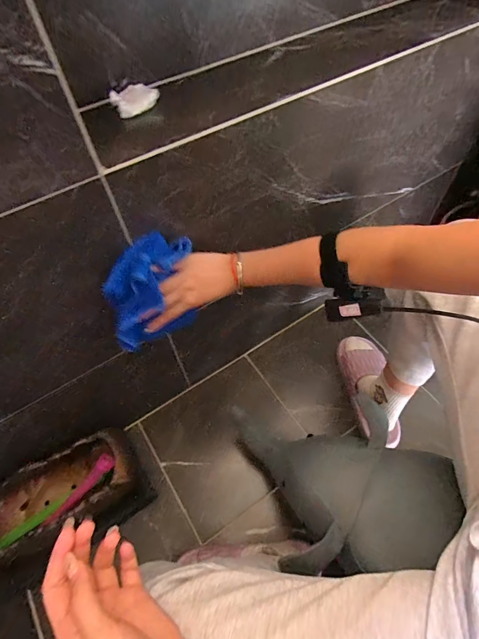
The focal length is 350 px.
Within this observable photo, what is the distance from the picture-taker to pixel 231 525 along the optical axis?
0.695 metres

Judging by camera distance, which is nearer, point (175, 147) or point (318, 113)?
point (175, 147)

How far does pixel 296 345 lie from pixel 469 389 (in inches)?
17.92

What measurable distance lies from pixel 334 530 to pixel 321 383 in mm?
403

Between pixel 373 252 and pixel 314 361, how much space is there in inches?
20.66

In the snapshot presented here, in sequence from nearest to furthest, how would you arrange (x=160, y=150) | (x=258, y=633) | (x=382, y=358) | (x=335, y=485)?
(x=258, y=633) → (x=160, y=150) → (x=335, y=485) → (x=382, y=358)

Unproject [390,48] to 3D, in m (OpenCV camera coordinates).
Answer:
(0.231, -0.416, 0.529)

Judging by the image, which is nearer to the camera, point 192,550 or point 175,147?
point 175,147

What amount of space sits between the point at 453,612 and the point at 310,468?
0.799 ft

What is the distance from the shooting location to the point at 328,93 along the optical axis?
444 mm

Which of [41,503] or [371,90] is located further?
[41,503]

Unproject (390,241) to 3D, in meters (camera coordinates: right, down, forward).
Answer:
(0.155, -0.080, 0.356)

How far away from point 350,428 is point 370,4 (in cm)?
77.2

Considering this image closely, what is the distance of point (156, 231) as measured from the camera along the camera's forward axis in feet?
1.436

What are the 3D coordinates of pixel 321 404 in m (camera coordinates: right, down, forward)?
(0.194, 0.201, 0.820)

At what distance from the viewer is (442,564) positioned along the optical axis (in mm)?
373

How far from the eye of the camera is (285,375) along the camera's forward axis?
855mm

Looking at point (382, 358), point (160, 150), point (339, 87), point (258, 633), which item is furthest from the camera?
point (382, 358)

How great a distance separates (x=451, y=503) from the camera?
0.458 m

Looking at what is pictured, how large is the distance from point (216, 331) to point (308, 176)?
0.448m

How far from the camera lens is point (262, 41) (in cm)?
50.1

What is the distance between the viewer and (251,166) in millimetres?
460

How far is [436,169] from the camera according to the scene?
77.4 centimetres
